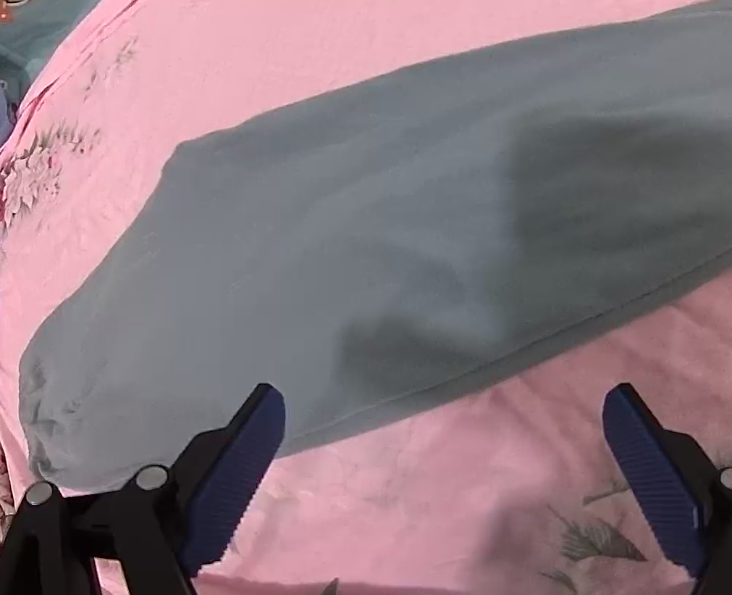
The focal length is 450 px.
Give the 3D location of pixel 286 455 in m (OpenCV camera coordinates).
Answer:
(-0.038, 0.071, 0.193)

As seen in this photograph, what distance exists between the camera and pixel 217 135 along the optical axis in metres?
0.269

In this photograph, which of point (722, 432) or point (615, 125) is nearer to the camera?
point (722, 432)

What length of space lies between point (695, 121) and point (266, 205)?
0.693ft

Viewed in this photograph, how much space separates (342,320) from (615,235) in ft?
0.383

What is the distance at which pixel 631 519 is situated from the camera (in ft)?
0.390

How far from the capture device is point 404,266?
18.4cm

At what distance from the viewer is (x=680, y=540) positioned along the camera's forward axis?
0.189ft

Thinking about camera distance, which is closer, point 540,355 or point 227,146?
point 540,355

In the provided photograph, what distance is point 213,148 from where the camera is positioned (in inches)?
10.48

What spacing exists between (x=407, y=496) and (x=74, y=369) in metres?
0.279

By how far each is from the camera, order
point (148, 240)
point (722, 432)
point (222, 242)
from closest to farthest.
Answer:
point (722, 432)
point (222, 242)
point (148, 240)

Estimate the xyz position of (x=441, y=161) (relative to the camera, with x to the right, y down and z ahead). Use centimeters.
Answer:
(3.2, -6.0, 18.9)

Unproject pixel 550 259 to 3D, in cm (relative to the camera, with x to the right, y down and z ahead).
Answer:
(6.9, -1.4, 15.6)

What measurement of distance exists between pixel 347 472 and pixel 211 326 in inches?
4.24

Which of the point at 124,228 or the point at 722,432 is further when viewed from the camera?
the point at 124,228

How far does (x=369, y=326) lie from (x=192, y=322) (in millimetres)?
114

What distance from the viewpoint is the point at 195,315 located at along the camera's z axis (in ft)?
0.783

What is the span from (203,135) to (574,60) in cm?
23.4

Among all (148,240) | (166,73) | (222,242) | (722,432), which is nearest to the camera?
(722,432)

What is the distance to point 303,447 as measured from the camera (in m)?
0.189

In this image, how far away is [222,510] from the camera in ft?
0.263

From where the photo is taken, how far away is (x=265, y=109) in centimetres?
25.6
